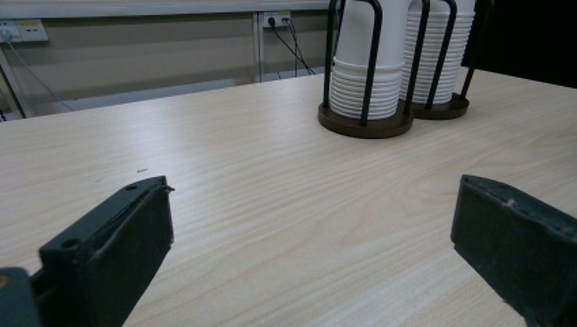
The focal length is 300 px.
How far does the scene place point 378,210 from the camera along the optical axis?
0.668ft

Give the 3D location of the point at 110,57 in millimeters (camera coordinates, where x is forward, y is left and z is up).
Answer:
(1384, 839, 500)

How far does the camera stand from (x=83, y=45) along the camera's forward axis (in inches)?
51.98

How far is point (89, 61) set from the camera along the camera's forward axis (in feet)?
4.452

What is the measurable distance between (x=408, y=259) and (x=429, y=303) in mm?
27

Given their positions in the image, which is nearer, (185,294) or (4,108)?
(185,294)

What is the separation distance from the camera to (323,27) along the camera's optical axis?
5.772 ft

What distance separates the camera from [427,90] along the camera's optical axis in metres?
0.347

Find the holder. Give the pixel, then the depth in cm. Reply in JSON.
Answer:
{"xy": [366, 123], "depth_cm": 30.4}

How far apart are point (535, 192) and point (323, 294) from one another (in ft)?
0.639

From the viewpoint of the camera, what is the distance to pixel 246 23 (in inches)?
61.57

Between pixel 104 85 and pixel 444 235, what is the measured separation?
164.9 centimetres

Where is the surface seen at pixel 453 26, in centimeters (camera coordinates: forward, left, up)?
(29.8, -16.8, 14.0)

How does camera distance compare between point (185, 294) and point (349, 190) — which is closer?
point (185, 294)

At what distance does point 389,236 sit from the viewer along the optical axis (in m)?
0.182

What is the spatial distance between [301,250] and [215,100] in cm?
28.7

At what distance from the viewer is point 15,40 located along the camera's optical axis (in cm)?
121.3

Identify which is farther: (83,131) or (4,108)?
(4,108)
